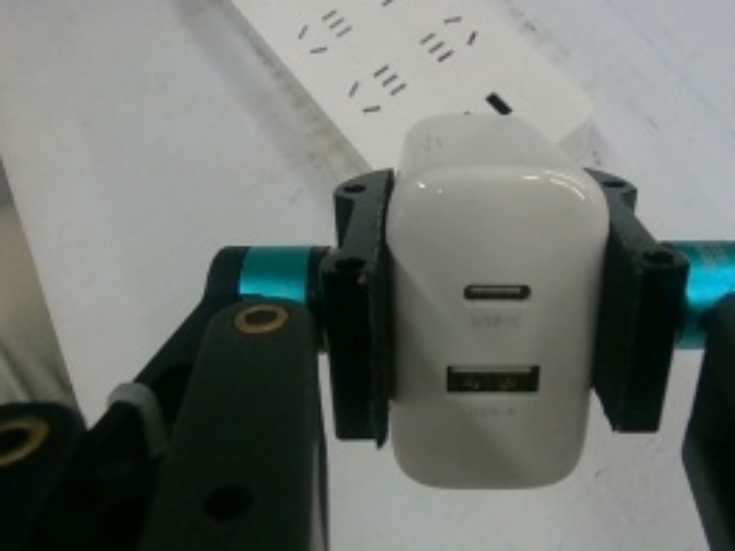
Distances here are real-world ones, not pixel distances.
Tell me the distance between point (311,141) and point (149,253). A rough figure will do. 4 inches
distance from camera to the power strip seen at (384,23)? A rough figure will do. 11 inches
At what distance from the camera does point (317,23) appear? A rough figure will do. 11 inches
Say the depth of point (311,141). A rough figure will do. 11 inches
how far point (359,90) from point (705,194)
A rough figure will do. 6 inches
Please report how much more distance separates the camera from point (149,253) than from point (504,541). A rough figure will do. 3 inches
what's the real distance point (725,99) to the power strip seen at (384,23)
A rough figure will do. 6 inches
